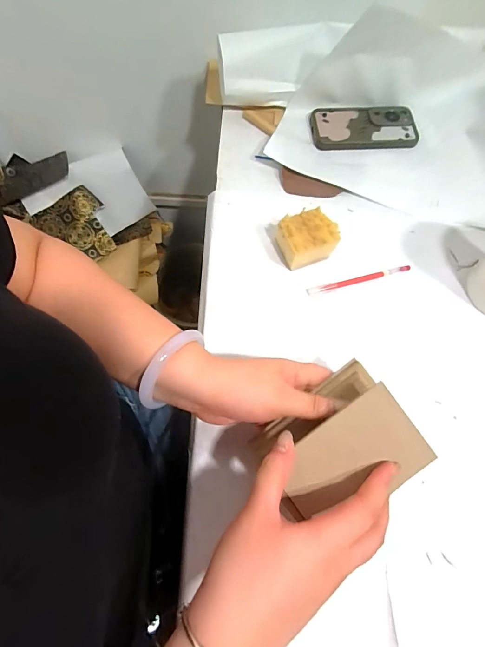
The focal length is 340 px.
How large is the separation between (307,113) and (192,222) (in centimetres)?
45.8

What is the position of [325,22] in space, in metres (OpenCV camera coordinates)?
(0.120, -0.432, 0.482)

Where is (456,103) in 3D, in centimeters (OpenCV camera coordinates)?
(34.8, -35.6, 54.4)

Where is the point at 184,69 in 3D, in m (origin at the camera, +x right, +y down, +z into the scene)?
(-0.095, -0.418, 0.552)

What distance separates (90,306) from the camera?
1.006ft

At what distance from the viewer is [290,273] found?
1.460ft

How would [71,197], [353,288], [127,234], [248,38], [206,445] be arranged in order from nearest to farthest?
[206,445] → [353,288] → [248,38] → [71,197] → [127,234]

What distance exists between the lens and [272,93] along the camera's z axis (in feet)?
1.69

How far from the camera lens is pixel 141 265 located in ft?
2.67

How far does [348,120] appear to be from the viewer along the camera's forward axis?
1.751 feet

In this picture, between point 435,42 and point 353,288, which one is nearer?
point 353,288

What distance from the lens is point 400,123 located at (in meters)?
0.53

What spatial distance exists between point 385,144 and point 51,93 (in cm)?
58.2

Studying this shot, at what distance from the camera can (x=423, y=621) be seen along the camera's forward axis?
1.036ft

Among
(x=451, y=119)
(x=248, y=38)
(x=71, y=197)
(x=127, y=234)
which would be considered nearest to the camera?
(x=248, y=38)

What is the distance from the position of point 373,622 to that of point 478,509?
155 millimetres

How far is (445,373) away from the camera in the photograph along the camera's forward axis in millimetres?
404

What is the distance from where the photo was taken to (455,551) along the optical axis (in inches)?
13.20

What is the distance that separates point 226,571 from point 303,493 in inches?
3.51

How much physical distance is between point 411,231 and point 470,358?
0.19m

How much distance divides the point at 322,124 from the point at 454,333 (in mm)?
374

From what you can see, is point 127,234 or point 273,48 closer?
point 273,48

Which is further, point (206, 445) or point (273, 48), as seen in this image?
point (273, 48)
